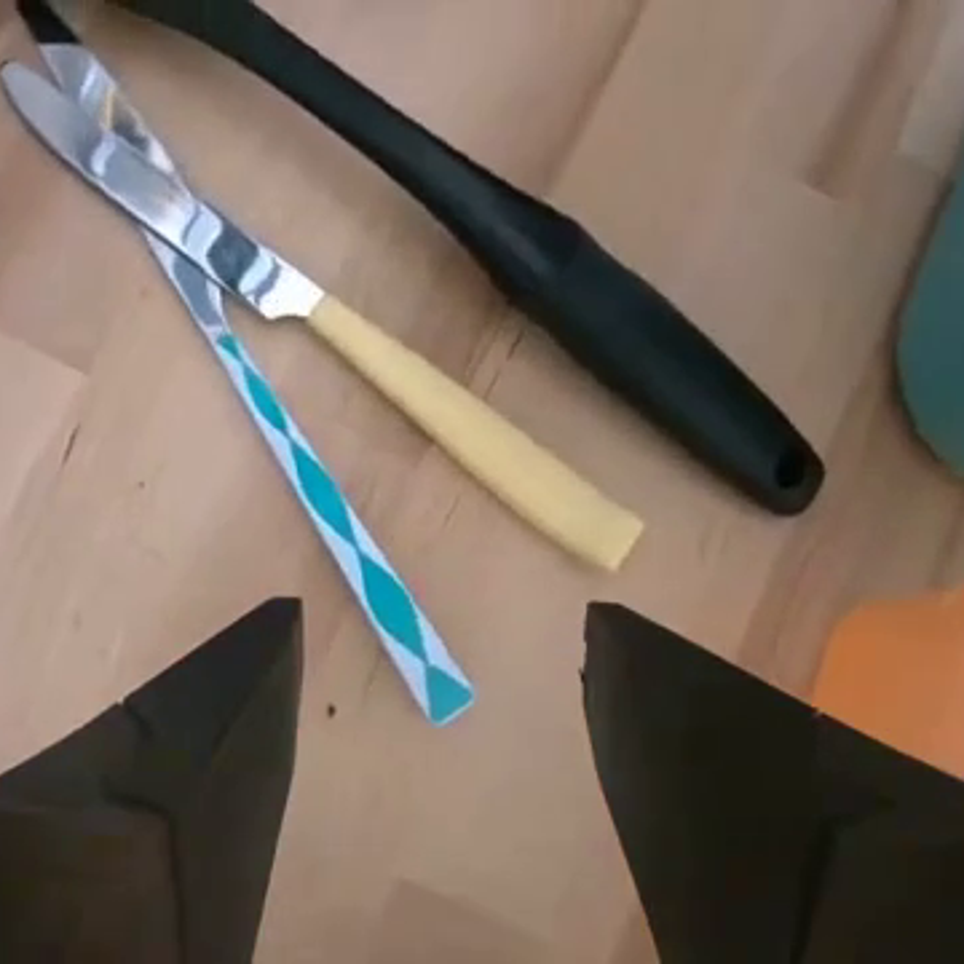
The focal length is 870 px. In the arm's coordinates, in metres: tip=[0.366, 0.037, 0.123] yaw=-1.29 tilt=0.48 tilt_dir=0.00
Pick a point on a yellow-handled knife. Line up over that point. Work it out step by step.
Yellow-handled knife: pixel (333, 333)
Going straight down, the gripper lands at: (344, 606)
Offset right in the image ≈ -0.005 m
Offset up in the image ≈ 0.074 m
Image right, in the arm's axes = (cos(yaw), sin(yaw)) = (cos(-1.29), sin(-1.29)) = (0.277, -0.961)
Image up, in the arm's axes = (-sin(yaw), cos(yaw)) = (0.961, 0.277)
Move = offset right × image right + offset up × image up = -0.005 × (0.277, -0.961) + 0.074 × (0.961, 0.277) = (0.070, 0.025) m
Target = tip + move = (0.366, 0.037) + (0.070, 0.025) = (0.436, 0.062) m
Length of the move = √(0.070² + 0.025²) = 0.074 m
Lined up before the move (within 0.02 m)? 0.074 ≥ 0.02, so no
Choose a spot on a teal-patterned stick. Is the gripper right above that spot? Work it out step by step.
Teal-patterned stick: pixel (325, 523)
Going straight down, the gripper lands at: (344, 606)
Offset right in the image ≈ -0.006 m
Offset up in the image ≈ 0.022 m
Image right, in the arm's axes = (cos(yaw), sin(yaw)) = (cos(-1.29), sin(-1.29)) = (0.277, -0.961)
Image up, in the arm's axes = (-sin(yaw), cos(yaw)) = (0.961, 0.277)
Move = offset right × image right + offset up × image up = -0.006 × (0.277, -0.961) + 0.022 × (0.961, 0.277) = (0.019, 0.012) m
Target = tip + move = (0.366, 0.037) + (0.019, 0.012) = (0.385, 0.049) m
Length of the move = √(0.019² + 0.012²) = 0.022 m
Lined up (within 0.02 m)? 0.022 ≥ 0.02, so no
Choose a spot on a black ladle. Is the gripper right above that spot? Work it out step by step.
Black ladle: pixel (571, 255)
Going straight down, the gripper lands at: (344, 606)
Offset right in the image ≈ 0.057 m
Offset up in the image ≈ 0.094 m
Image right, in the arm's axes = (cos(yaw), sin(yaw)) = (cos(-1.29), sin(-1.29)) = (0.277, -0.961)
Image up, in the arm's axes = (-sin(yaw), cos(yaw)) = (0.961, 0.277)
Move = offset right × image right + offset up × image up = 0.057 × (0.277, -0.961) + 0.094 × (0.961, 0.277) = (0.106, -0.029) m
Target = tip + move = (0.366, 0.037) + (0.106, -0.029) = (0.472, 0.008) m
Length of the move = √(0.106² + (-0.029)²) = 0.110 m
Lined up (within 0.02 m)? 0.110 ≥ 0.02, so no
